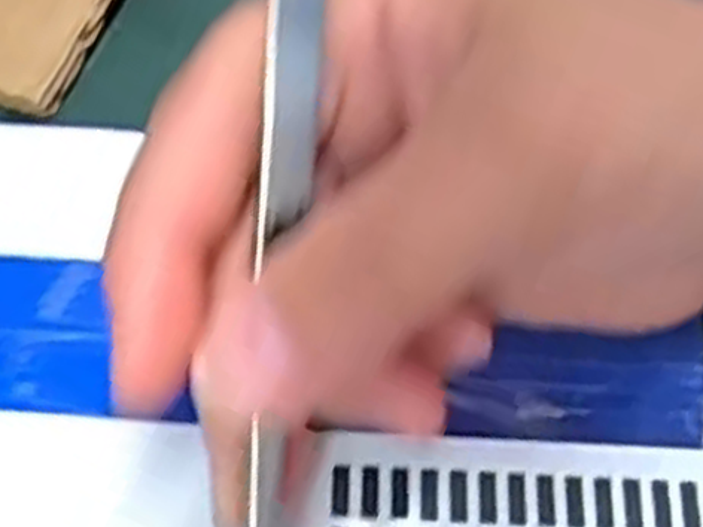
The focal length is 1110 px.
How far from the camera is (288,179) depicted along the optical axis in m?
0.157

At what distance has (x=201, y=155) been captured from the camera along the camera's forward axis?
15.6 centimetres

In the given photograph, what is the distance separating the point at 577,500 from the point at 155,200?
0.096 meters

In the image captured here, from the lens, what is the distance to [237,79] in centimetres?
15.7

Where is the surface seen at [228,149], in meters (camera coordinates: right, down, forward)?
(-0.017, -0.016, 0.156)

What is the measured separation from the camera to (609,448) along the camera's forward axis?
204 millimetres

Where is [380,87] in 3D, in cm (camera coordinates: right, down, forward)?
(0.4, -2.6, 15.9)

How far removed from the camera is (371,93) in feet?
0.523

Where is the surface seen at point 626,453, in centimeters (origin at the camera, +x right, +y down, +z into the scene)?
(4.9, 3.4, 20.4)

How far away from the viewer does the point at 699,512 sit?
20.1 cm

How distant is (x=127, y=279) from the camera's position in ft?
0.500

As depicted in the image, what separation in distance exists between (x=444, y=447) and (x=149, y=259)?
2.96 inches

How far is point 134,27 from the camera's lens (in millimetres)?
257

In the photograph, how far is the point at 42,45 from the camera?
0.240 meters
